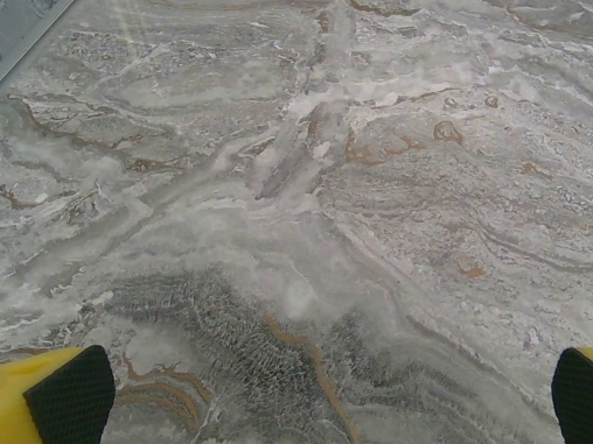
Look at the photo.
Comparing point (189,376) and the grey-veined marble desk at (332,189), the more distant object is the grey-veined marble desk at (332,189).
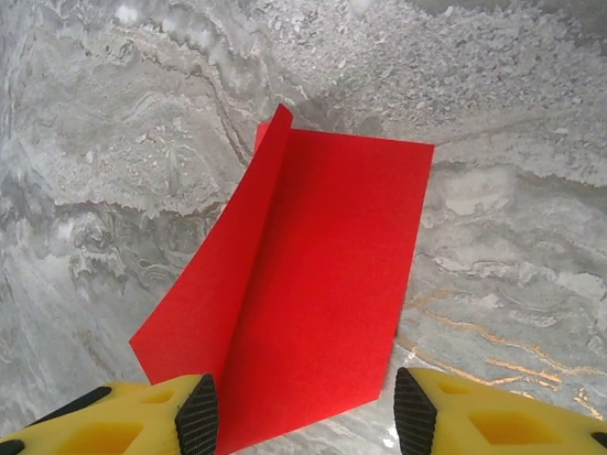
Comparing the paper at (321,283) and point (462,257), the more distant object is the paper at (321,283).
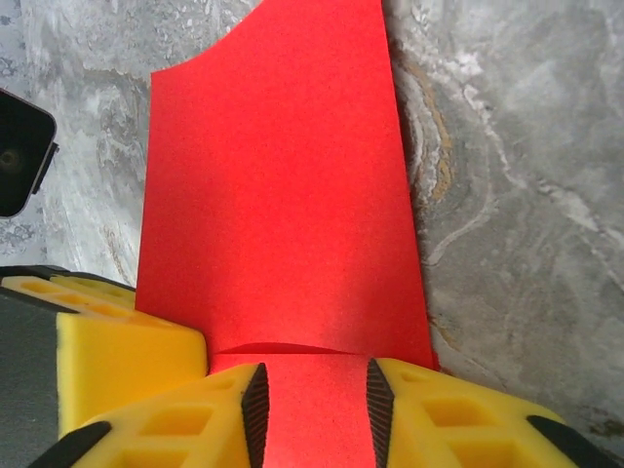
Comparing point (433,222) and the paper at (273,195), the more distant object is the paper at (273,195).
